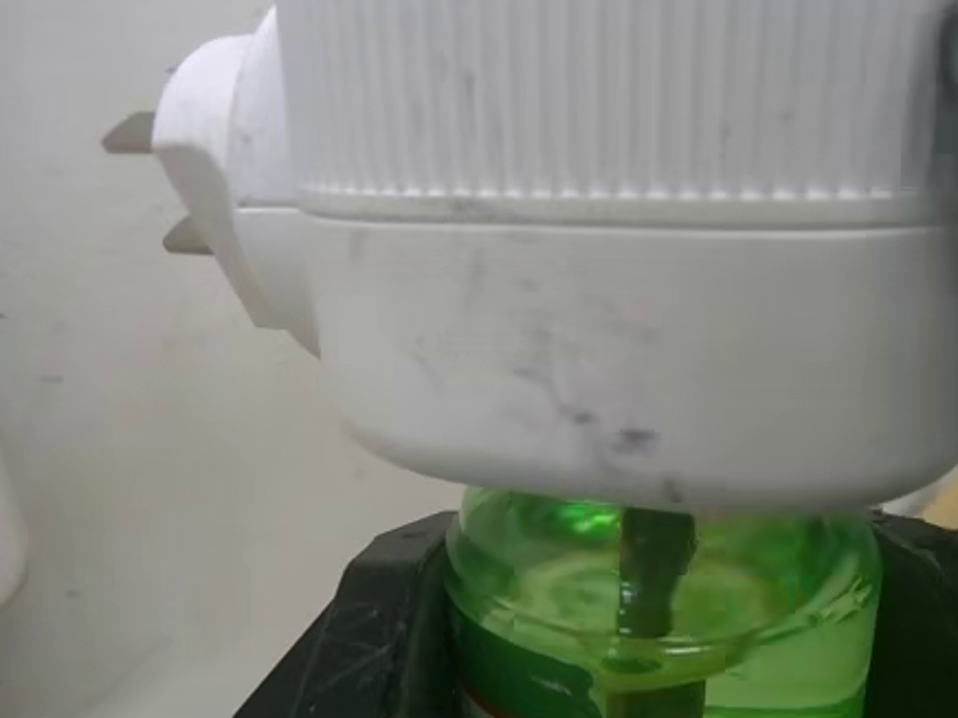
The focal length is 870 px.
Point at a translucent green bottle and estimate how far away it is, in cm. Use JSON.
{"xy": [664, 668], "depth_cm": 6.8}
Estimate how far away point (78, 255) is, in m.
0.154
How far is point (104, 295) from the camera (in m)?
0.159
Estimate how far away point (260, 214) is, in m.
0.064
